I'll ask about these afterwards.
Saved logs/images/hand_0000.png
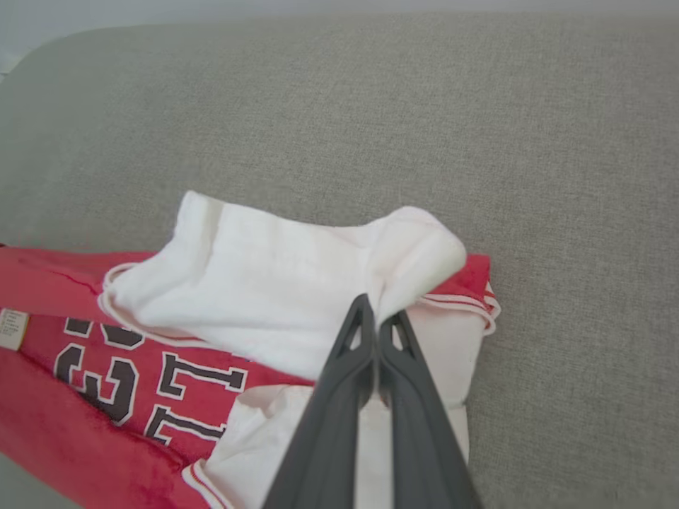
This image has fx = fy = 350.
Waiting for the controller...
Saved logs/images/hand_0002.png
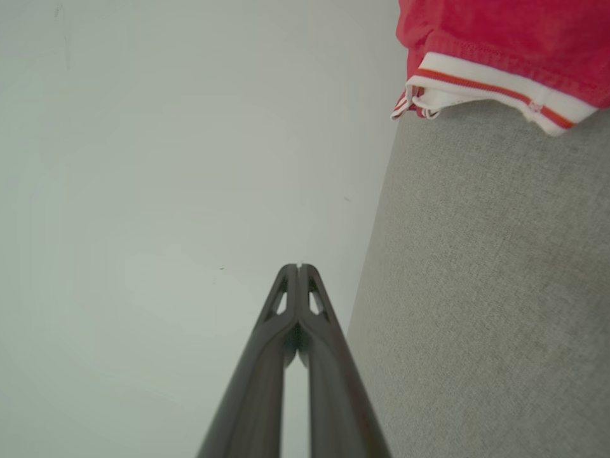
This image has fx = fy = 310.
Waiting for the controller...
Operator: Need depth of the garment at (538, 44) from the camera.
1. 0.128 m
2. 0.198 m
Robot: 1.
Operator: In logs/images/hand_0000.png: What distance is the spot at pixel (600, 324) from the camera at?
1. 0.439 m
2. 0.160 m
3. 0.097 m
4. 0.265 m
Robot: 2.
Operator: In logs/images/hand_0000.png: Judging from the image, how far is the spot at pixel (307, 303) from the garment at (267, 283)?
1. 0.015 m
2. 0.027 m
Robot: 1.
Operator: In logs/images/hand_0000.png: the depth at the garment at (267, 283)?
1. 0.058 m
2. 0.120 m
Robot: 2.
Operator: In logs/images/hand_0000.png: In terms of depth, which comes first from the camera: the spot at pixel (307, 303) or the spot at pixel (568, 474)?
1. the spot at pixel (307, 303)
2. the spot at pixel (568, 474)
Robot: 1.
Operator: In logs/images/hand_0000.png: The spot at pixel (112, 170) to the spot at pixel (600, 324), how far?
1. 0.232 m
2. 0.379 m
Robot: 2.
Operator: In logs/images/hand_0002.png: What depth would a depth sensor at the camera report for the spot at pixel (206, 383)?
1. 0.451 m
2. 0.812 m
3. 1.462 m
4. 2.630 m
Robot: 2.
